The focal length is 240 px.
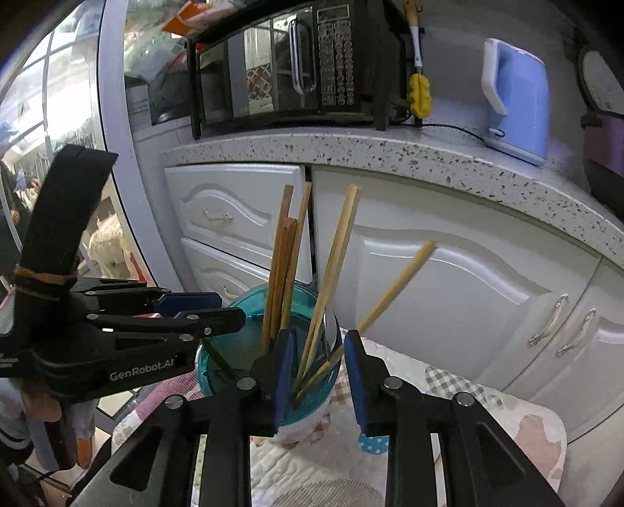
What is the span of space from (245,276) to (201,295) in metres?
0.35

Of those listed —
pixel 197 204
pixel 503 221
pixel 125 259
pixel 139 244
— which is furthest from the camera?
pixel 125 259

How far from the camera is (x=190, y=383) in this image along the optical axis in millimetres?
277

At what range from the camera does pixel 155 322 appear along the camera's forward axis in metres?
0.10

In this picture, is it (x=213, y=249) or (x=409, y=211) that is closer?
(x=409, y=211)

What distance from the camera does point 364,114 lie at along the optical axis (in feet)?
1.02

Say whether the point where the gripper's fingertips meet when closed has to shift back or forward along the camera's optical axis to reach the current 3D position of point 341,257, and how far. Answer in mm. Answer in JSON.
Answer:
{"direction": "forward", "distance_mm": 43}

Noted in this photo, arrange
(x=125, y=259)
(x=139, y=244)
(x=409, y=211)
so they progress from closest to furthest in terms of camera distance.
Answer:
(x=409, y=211), (x=139, y=244), (x=125, y=259)

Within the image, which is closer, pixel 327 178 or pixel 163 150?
pixel 327 178

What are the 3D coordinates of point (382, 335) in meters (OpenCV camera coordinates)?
(0.129, 0.112, 0.436)

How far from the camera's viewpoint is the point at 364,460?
19.9 cm

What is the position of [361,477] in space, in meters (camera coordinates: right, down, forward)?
(0.049, 0.212, 0.183)

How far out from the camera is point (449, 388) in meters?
0.25

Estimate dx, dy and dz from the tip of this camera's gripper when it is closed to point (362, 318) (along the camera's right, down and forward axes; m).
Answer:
(0.089, 0.043, 0.313)

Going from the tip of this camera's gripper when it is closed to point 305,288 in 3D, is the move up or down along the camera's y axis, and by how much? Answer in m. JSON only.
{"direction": "up", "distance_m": 0.026}

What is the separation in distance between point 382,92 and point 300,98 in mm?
146

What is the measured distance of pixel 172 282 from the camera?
2.244 ft

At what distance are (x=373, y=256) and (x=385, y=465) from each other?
11.18 inches

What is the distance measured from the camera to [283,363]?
0.317 ft

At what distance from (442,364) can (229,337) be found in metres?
0.38

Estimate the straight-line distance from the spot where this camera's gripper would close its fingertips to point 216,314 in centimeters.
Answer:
7.1

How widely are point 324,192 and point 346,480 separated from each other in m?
0.37

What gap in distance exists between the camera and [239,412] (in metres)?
0.06

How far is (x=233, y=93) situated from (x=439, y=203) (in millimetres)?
483

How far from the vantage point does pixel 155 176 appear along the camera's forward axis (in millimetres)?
525

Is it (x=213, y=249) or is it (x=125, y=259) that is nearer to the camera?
(x=213, y=249)

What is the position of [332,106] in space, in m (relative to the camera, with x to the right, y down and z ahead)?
(0.028, -0.279, 0.323)
